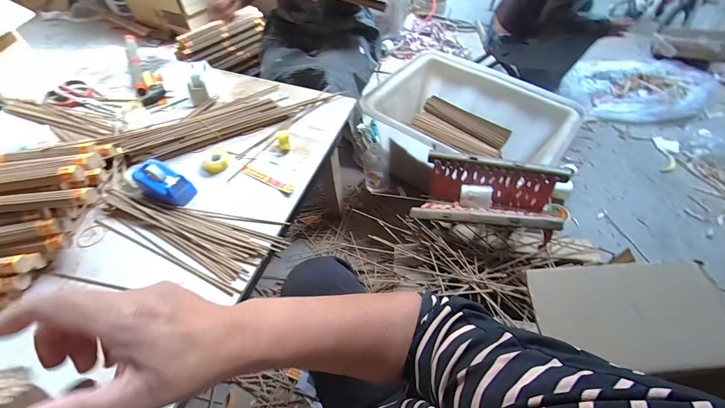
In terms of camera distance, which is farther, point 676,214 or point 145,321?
point 676,214

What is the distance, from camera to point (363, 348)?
26.2 centimetres

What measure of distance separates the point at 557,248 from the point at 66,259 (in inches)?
38.61

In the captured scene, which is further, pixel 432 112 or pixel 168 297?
pixel 432 112

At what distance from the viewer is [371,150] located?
1.049 meters

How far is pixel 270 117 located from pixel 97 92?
466 mm

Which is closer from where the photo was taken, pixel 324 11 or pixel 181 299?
pixel 181 299

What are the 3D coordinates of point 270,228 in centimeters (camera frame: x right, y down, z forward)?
(-16.6, 4.5, 56.0)

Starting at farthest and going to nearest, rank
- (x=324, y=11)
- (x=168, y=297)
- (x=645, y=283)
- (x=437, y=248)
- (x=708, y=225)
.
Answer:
(x=708, y=225)
(x=324, y=11)
(x=437, y=248)
(x=645, y=283)
(x=168, y=297)

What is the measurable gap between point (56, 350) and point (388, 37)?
181.7cm

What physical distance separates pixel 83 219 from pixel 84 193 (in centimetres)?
12.2

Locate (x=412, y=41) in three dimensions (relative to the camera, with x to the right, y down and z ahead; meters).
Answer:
(0.268, -0.871, 1.677)

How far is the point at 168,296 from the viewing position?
0.204 meters

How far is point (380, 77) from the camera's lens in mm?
1237

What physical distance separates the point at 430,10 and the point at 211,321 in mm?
2210

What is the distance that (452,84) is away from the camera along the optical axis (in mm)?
1145

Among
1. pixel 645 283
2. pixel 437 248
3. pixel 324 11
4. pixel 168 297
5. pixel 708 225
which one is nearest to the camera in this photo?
pixel 168 297

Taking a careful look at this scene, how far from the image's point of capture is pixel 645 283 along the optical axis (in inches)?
18.88

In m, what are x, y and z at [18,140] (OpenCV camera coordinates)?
(-0.744, -0.137, 0.675)

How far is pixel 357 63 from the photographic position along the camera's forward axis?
961 mm

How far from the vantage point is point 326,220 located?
1064 mm

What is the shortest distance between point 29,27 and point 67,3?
0.272m

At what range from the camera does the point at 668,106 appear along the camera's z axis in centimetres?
141.1
